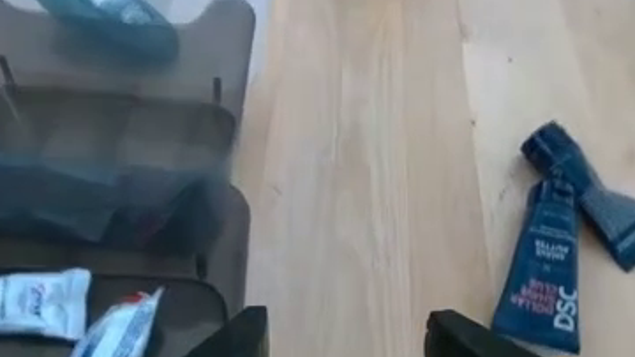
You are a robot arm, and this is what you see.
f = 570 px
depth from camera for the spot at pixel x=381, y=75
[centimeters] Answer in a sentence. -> The camera is separated from the spot at pixel x=381, y=75 by 44.6 cm.
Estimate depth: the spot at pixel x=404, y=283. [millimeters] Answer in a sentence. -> Relative to the camera, the spot at pixel x=404, y=283 sits at a depth of 328 mm.
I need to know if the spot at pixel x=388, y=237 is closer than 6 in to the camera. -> No.
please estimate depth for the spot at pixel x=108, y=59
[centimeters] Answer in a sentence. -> Measured from the camera, the spot at pixel x=108, y=59 is 38.4 cm away.
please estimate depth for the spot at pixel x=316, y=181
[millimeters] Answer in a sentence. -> The spot at pixel x=316, y=181 lies at roughly 372 mm from the camera.
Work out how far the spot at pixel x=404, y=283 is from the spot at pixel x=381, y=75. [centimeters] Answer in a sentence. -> The spot at pixel x=404, y=283 and the spot at pixel x=381, y=75 are 18.1 cm apart.
